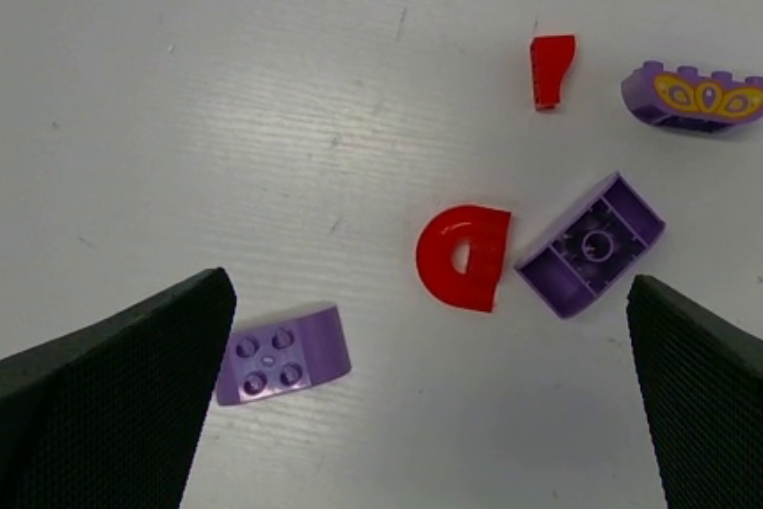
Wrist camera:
Which lateral direction in the image, right or left, should the light purple brick seen at (281, 358) be shifted to align with the gripper?

right

In the photo, is the red half-disc seen at (465, 257) further right or further left than the light purple brick seen at (281, 358)?

right

relative to the light purple brick seen at (281, 358), is the red half-disc seen at (465, 257) down or up in the photo

up

So if the arm pushes the gripper 0.046 m forward, do the fingertips end up past the red half-disc seen at (465, 257) or not? Return a boolean.

False

